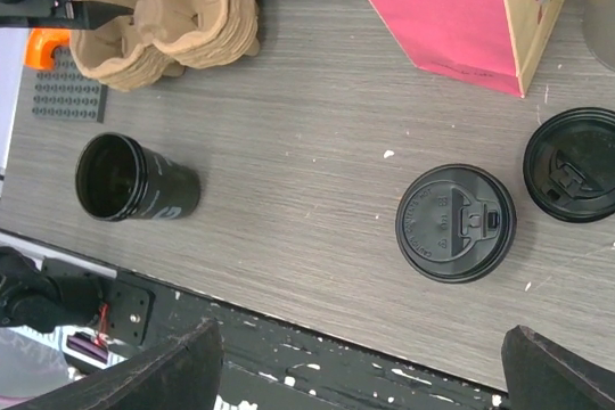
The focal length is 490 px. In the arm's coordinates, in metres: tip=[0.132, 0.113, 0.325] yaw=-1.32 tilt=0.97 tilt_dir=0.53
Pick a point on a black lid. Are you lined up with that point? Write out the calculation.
Black lid: pixel (456, 211)
Spot straight below the gripper: (500, 307)
Gap right in the image ≈ -0.018 m
Gap up in the image ≈ 0.073 m
Image right, in the arm's axes = (cos(yaw), sin(yaw)) = (cos(-1.32), sin(-1.32)) = (0.248, -0.969)
Image up, in the arm's axes = (-sin(yaw), cos(yaw)) = (0.969, 0.248)
Move = gap right × image right + gap up × image up = -0.018 × (0.248, -0.969) + 0.073 × (0.969, 0.248) = (0.066, 0.036) m
Goal = tip + move = (0.132, 0.113) + (0.066, 0.036) = (0.198, 0.149) m
Distance to move = √(0.066² + 0.036²) = 0.075 m
Lined up (within 0.02 m)? 0.075 ≥ 0.02, so no
